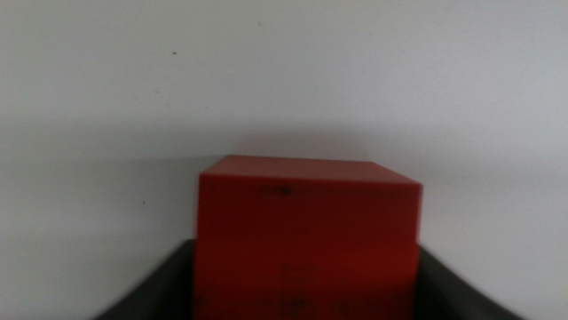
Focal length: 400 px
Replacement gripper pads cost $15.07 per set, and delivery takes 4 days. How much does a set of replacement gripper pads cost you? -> A set of replacement gripper pads costs $15.07.
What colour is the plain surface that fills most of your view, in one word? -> Grey
What depth would a depth sensor at the camera report for the red cube @ <305, 239> in m? Number only. -> 0.09
Out of the spot at pixel <295, 234> and the spot at pixel <529, 110>, which one is the farther away? -> spot at pixel <529, 110>
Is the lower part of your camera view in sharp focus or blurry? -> The lower part of the view is blurry.
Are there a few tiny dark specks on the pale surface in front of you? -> Yes, there are a few tiny dark specks on it.
I wonder if the spot at pixel <342, 108> is further away from the camera than the spot at pixel <189, 292>. Reply YES or NO. -> YES
Depth estimate for the spot at pixel <106, 29>, please. In m, please. Number only. -> 0.13
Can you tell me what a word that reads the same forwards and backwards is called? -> A palindrome
